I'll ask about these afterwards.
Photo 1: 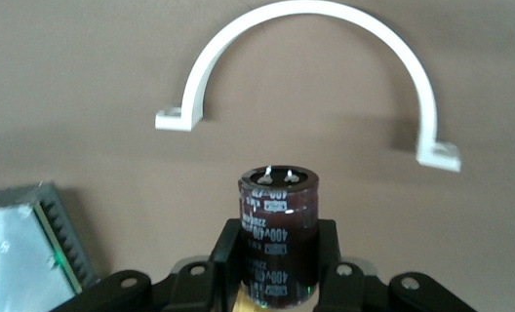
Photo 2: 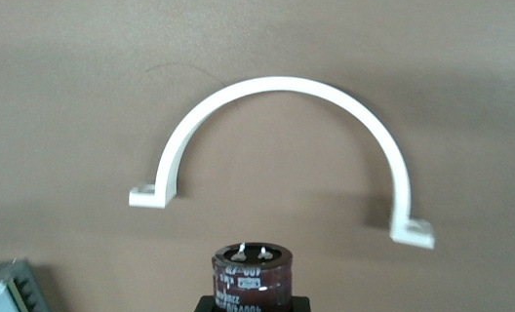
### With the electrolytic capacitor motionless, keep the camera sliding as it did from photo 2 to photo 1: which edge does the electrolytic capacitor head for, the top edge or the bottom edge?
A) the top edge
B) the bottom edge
A)

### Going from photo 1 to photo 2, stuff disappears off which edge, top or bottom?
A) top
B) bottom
B)

